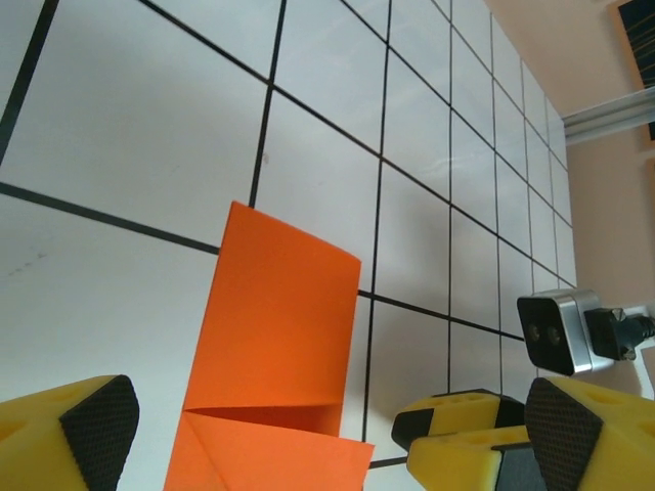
What is the depth value of the spot at pixel (x=475, y=137)?
~41.4 centimetres
Please compare the spot at pixel (x=590, y=223) and the sheet at pixel (x=277, y=327) and say which is nearer to the camera.
the sheet at pixel (x=277, y=327)
The spot at pixel (x=172, y=125) is how far from the camera?
~17.8 centimetres
